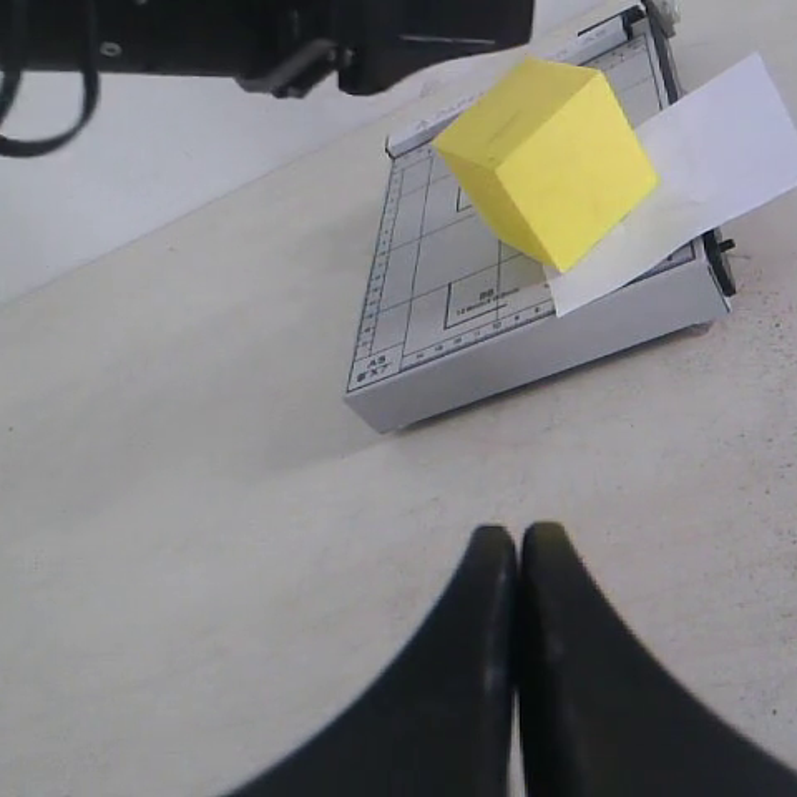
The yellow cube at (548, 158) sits 33.1 cm from the camera.
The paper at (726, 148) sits 35.1 cm from the camera.
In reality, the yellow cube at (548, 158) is 7.9 cm wide.
